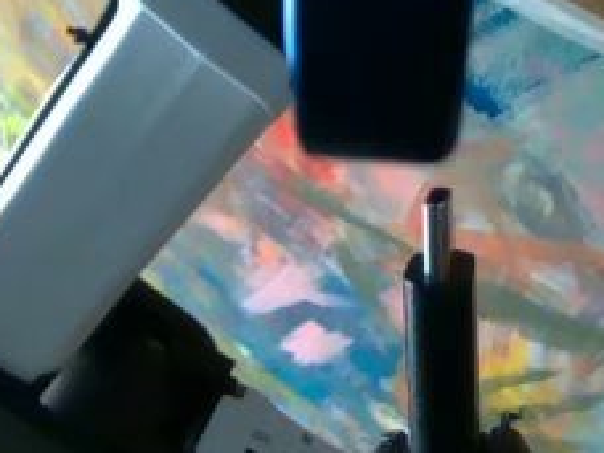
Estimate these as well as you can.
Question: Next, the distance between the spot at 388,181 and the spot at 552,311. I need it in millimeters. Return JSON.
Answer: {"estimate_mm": 295}

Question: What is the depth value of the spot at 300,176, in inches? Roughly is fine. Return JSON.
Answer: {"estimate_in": 46}

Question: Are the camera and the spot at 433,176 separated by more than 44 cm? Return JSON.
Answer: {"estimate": true}

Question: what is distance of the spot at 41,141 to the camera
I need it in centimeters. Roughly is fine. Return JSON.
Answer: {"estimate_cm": 27}

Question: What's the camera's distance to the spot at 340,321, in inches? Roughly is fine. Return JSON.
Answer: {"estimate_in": 55}

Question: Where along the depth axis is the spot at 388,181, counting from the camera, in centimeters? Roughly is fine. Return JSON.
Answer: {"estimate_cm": 111}

